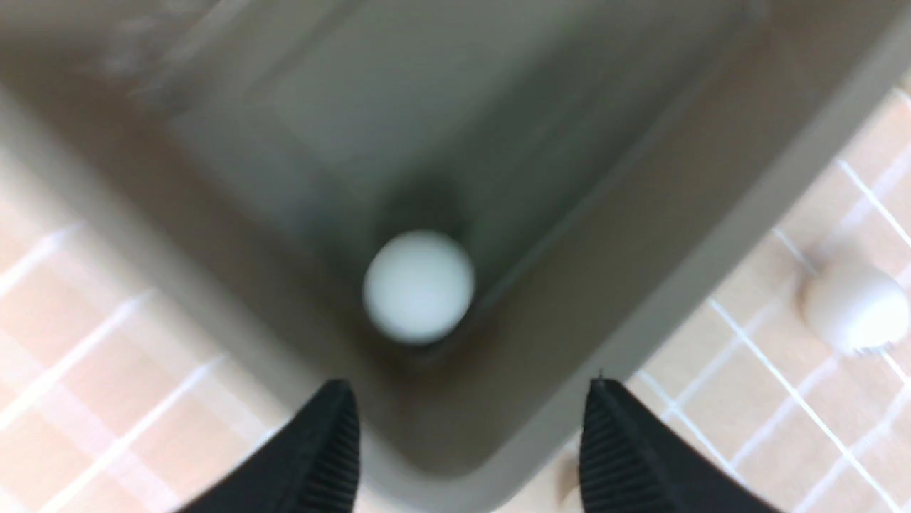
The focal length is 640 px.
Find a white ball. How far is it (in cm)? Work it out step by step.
Pixel: (418, 280)
Edges: (387, 334), (450, 239)
Size in the image = sqrt((450 - 387)^2 + (334 - 239)^2) = 114 px
Physical size: about 4.5 cm
Depth = focal length * physical size / size in the image = 640 * 4.5 / 114 = 25.3 cm
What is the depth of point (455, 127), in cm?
28.0
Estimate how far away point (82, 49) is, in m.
0.226
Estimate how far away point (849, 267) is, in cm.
28.3
